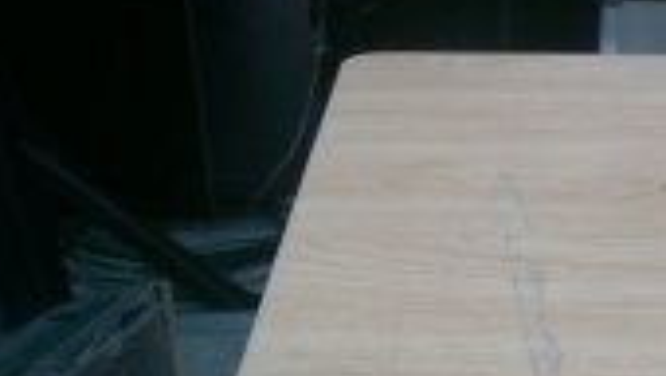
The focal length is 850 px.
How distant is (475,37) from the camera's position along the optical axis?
5.661ft

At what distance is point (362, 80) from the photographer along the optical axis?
466 mm

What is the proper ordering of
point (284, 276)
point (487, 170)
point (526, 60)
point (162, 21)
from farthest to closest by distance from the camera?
point (162, 21) → point (526, 60) → point (487, 170) → point (284, 276)

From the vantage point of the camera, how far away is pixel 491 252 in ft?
0.913

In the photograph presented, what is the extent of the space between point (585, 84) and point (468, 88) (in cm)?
6.4

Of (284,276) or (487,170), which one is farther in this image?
(487,170)

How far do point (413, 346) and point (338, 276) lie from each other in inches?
1.89

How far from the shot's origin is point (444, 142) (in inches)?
14.75

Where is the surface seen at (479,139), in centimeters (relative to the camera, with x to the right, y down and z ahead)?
(6.6, -2.2, 37.6)

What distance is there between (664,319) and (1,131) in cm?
89.8

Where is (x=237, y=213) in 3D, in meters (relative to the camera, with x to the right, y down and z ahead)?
(-0.157, 0.048, 1.537)

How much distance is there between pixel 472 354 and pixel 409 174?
0.428ft

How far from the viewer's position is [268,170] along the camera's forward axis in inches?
59.46

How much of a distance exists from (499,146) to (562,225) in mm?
80

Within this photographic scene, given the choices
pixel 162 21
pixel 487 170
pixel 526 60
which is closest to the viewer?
pixel 487 170

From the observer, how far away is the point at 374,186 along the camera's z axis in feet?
1.106

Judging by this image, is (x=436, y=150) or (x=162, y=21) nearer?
(x=436, y=150)

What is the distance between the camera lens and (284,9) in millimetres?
1407

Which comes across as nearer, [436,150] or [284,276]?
[284,276]

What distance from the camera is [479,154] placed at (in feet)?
1.180

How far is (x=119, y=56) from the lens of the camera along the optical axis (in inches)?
56.10

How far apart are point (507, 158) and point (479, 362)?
0.488ft

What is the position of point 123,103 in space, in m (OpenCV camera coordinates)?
(-0.317, -0.126, 1.452)
